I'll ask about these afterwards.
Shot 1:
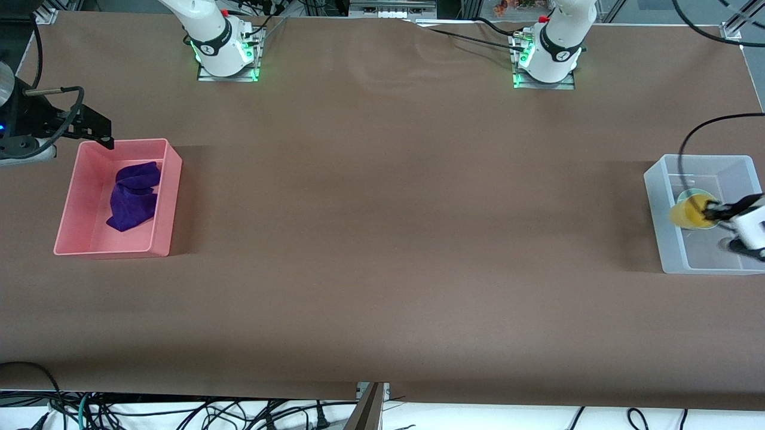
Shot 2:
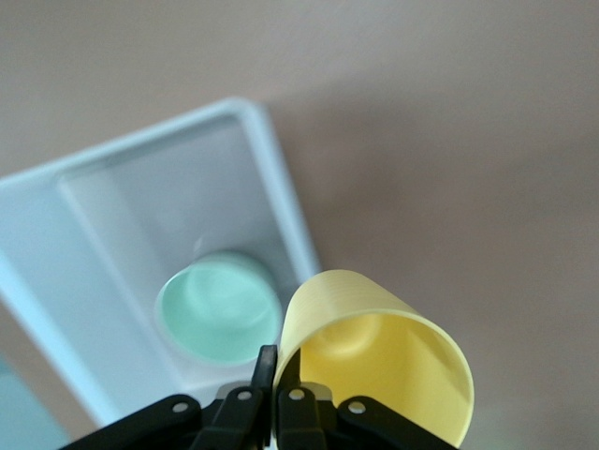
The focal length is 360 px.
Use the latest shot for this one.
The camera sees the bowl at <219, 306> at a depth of sixteen inches.
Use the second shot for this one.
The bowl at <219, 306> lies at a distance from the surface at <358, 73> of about eleven inches.
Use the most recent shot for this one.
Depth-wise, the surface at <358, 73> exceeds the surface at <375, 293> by five inches.
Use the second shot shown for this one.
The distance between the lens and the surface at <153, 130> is thirteen inches.
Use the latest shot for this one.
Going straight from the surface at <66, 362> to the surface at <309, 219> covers thirteen inches.
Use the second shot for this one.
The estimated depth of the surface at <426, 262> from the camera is fifteen inches.
